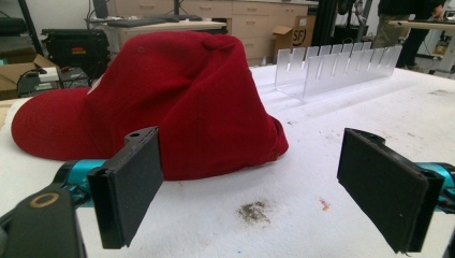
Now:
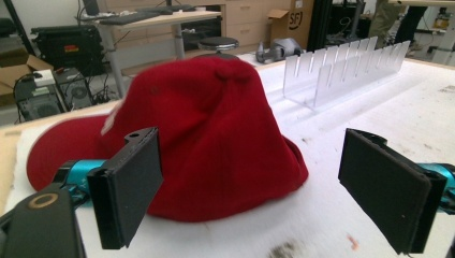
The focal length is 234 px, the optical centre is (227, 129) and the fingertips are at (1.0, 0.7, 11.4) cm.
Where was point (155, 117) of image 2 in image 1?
[140, 75]
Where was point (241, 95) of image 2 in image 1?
[225, 62]
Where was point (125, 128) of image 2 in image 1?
[110, 86]
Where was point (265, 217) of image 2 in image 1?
[240, 180]
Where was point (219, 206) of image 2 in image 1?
[194, 164]
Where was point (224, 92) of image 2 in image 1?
[209, 61]
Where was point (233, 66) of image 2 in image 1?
[220, 38]
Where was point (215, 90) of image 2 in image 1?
[200, 58]
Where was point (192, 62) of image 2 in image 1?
[181, 33]
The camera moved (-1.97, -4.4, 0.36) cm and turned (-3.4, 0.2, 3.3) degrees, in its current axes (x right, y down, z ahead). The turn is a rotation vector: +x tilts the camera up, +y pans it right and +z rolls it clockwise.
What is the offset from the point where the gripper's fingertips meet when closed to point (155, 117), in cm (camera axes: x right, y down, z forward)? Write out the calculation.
In image 1: (140, 75)
Lens distortion: small
Corrected for the turn = (140, 75) rotated by (3.4, -0.2, -3.3) degrees = (134, 65)
Disparity in y = 65 − 117 = -52 px
Pixels from centre = 65 − 129 = -64 px
Depth = (focal length × move down − pixels from centre × move ahead) / disparity = (234 × (-4.4) − (-64) × 0.36) / (-52) = (-1029.6 − (-23.04)) / (-52) = -1006.56 / (-52) = 19.4 cm
Right of the camera = (x − centre x) × depth / focal length = (155 − 227) × 19.4 / 234 = -6.0 cm
Down from the camera = (y − centre y) × depth / focal length = (117 − 129) × 19.4 / 234 = -1.0 cm
Offset = (right, down, depth) − fingertips = (-6.0, -1.0, 19.4) − (1.0, 0.7, 11.4) = (-7.0, -1.7, 8.0) cm
Between the fingers? no
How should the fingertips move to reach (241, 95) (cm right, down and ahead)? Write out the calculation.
In image 1: (225, 62)
Lens distortion: small
Corrected for the turn = (225, 62) rotated by (3.4, -0.2, -3.3) degrees = (220, 47)
Disparity in y = 47 − 95 = -48 px
Pixels from centre = 47 − 129 = -82 px
Depth = (focal length × move down − pixels from centre × move ahead) / disparity = (234 × (-4.4) − (-82) × 0.36) / (-48) = (-1029.6 − (-29.52)) / (-48) = -1000.08 / (-48) = 20.8 cm
Right of the camera = (x − centre x) × depth / focal length = (241 − 227) × 20.8 / 234 = 1.2 cm
Down from the camera = (y − centre y) × depth / focal length = (95 − 129) × 20.8 / 234 = -3.0 cm
Offset = (right, down, depth) − fingertips = (1.2, -3.0, 20.8) − (1.0, 0.7, 11.4) = (0.2, -3.7, 9.4) cm
Between the fingers? no
